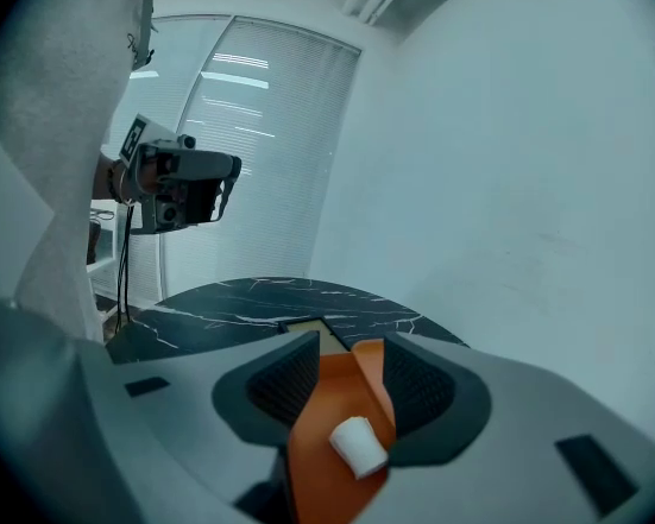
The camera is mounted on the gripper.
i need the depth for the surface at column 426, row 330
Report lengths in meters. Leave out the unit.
0.509
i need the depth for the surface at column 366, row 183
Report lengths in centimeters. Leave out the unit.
97.0
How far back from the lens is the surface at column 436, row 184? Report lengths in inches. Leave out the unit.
23.3
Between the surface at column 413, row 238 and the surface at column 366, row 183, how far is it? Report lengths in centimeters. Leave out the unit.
47.1
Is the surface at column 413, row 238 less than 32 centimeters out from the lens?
nope
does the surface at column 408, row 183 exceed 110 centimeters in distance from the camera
nope
